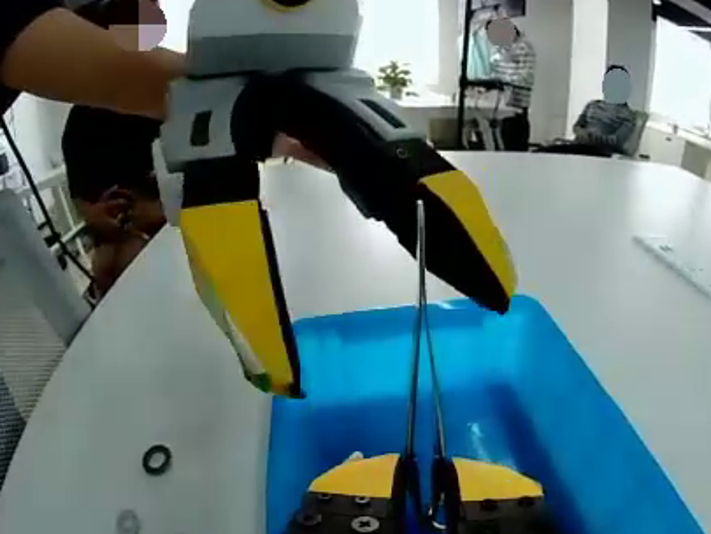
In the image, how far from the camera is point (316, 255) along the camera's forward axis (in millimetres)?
344

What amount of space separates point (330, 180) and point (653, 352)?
501mm

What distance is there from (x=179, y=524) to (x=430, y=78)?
4.274m

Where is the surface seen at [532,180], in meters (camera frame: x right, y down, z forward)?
(0.279, -0.145, 0.537)

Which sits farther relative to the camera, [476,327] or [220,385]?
[220,385]

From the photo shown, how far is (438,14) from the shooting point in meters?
3.399

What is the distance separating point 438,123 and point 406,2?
78.44 inches

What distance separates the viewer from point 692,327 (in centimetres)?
19.3

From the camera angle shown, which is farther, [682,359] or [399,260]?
[399,260]

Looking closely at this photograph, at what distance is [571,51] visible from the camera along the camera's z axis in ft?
10.959

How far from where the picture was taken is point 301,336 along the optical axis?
0.161 m

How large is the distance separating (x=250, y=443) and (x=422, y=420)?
88 mm

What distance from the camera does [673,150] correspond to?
6.724ft

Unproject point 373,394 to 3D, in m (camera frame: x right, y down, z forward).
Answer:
(0.007, 0.064, 0.179)

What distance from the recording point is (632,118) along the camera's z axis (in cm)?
166.5

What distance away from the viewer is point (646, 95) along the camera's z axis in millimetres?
2971

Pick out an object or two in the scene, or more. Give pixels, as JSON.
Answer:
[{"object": "tweezers", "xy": [415, 368]}]

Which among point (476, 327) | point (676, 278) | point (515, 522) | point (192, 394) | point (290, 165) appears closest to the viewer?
point (515, 522)
